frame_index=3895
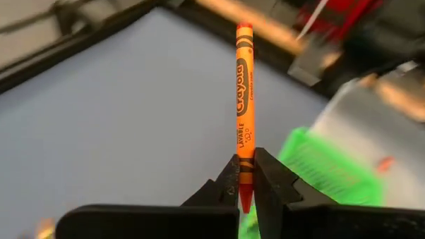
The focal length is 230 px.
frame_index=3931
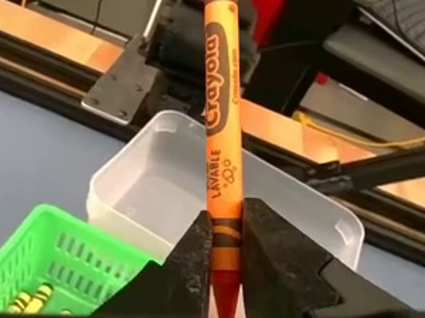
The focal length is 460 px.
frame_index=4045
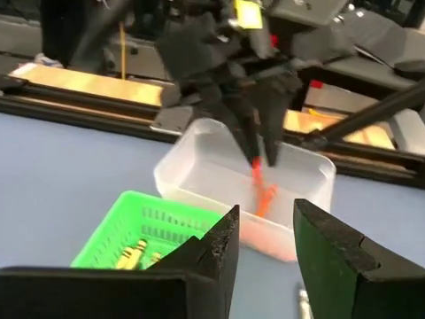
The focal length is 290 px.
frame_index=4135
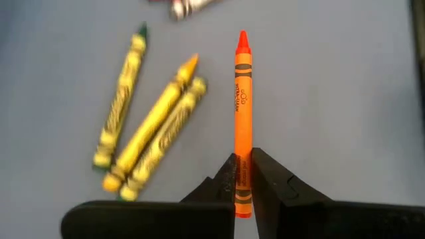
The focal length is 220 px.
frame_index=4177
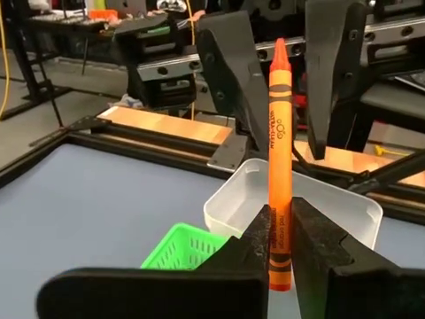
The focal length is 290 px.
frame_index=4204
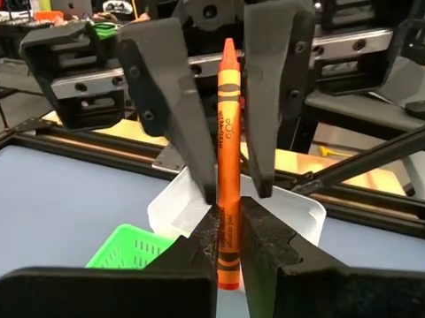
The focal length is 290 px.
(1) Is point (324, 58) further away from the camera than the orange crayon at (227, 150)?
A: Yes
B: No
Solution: A
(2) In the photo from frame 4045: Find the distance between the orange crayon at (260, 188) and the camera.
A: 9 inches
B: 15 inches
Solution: B
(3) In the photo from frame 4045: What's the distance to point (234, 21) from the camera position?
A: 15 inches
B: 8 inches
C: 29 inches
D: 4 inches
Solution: B
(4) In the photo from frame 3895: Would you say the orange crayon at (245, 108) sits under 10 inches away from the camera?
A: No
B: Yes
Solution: B
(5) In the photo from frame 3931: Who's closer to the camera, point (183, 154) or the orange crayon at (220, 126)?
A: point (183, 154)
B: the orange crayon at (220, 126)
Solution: B
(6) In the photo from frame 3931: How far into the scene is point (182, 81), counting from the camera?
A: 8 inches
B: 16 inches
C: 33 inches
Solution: B
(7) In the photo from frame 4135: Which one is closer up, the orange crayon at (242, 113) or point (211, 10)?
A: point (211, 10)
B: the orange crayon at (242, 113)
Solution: B
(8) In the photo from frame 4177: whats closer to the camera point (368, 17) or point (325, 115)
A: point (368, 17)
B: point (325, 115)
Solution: B
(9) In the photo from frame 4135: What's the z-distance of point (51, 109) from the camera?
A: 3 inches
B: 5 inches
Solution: B
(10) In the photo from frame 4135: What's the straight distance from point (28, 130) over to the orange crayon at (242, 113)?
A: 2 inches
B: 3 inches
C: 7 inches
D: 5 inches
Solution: D
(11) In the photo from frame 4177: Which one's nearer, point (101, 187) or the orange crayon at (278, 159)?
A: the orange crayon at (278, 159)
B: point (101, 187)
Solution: A
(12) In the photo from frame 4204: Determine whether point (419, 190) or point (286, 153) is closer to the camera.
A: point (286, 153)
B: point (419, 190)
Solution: A
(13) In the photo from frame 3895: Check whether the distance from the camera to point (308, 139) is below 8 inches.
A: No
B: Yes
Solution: A
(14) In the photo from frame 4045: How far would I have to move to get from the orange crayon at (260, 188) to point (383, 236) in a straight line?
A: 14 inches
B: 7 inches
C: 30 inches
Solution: B
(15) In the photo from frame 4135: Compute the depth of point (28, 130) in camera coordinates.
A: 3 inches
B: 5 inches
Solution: B
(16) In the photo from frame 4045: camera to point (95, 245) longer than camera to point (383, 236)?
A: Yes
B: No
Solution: B
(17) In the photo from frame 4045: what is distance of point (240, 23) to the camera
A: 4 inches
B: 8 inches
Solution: B
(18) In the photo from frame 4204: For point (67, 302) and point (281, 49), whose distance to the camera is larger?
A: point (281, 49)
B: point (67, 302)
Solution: A
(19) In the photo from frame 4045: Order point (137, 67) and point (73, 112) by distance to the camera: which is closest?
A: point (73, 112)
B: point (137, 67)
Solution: A
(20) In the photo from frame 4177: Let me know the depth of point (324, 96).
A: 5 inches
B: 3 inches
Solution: A
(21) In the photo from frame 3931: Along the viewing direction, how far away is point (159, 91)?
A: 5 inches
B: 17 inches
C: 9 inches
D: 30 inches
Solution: B
